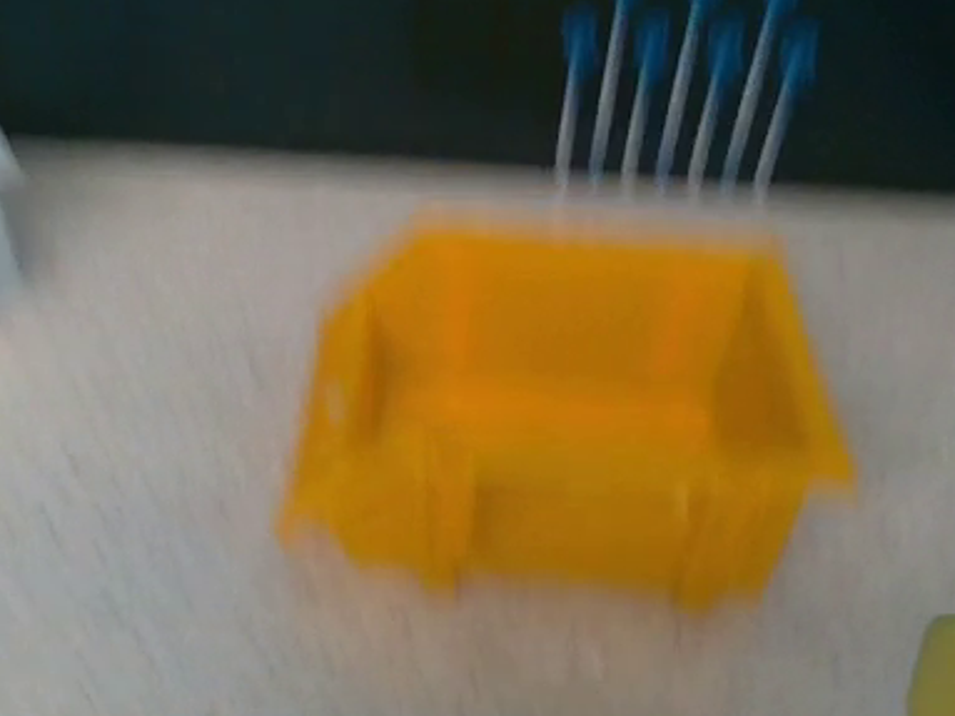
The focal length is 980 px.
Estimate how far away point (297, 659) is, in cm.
32.0
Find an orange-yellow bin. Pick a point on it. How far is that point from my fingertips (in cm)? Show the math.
Where the fingertips would meet: at (427, 667), depth: about 9.3 cm
Orange-yellow bin: at (544, 405), depth: about 41.5 cm
Forward = object depth - fingertip depth = 41.5 - 9.3 = 32.2 cm
Right of the fingertips: about 5.5 cm
Down from the fingertips: about 0.8 cm
Total distance = sqrt(forward^2 + right^2 + down^2) = sqrt(32.2^2 + 5.5^2 + 0.8^2) = 32.7 cm
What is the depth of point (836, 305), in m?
0.473
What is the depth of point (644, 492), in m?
0.301
